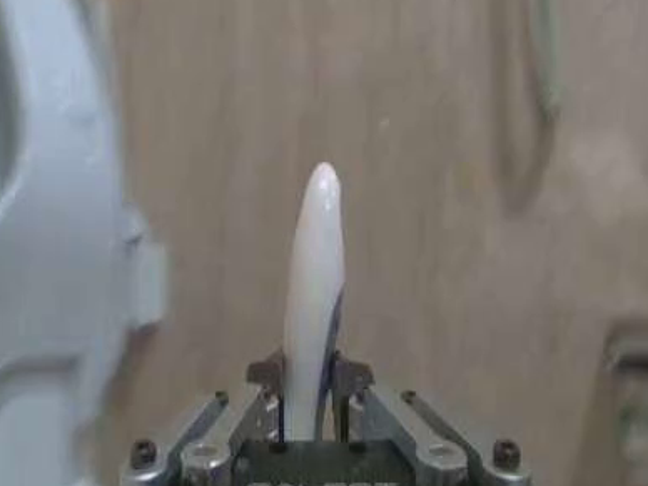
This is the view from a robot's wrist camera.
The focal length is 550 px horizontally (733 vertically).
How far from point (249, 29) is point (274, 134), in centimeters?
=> Close to 13 centimeters.
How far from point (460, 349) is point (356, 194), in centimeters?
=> Close to 19 centimeters.
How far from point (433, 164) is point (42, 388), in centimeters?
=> Close to 45 centimeters.
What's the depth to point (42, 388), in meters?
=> Looks like 0.39 meters.
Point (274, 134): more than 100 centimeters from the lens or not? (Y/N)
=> N
